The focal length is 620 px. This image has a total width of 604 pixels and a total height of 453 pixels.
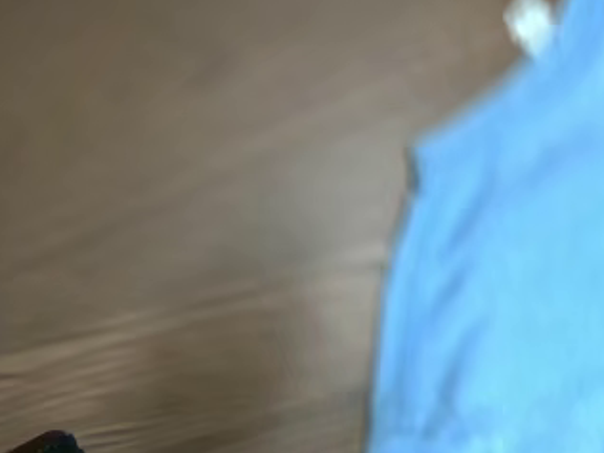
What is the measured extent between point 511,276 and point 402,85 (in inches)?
4.99

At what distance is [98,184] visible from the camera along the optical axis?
0.350 m

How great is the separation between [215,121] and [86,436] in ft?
0.589

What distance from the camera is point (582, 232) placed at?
1.136 ft

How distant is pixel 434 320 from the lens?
34.0 centimetres

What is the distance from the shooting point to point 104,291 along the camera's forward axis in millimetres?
342

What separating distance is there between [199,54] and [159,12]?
0.033 metres

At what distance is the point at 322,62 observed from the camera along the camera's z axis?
359 mm

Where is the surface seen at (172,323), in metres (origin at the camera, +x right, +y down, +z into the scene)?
(-0.067, 0.052, 0.340)

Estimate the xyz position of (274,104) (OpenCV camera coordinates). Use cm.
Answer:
(-1.4, -6.8, 35.6)

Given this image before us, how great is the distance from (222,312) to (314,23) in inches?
6.74

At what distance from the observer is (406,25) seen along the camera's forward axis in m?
0.362

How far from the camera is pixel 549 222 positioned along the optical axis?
0.347 meters

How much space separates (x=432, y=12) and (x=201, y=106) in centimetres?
14.5

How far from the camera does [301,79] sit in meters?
0.358

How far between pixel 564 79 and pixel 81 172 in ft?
0.922

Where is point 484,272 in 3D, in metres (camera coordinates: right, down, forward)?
(0.104, 0.026, 0.343)

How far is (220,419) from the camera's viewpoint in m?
0.333
